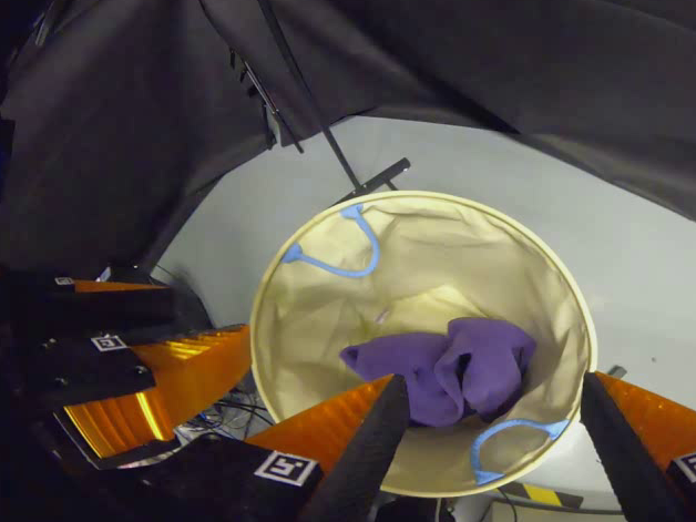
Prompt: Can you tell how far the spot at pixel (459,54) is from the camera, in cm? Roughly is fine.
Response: 66cm.

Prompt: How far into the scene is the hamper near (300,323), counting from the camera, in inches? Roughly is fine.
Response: 18in.

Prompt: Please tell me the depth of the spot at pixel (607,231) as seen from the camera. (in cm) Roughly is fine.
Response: 66cm.

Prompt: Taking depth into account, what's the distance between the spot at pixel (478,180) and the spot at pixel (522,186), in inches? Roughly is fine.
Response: 5in.

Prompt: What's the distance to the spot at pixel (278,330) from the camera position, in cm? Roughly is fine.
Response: 42cm.

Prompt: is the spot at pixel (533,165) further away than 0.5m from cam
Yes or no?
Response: Yes.

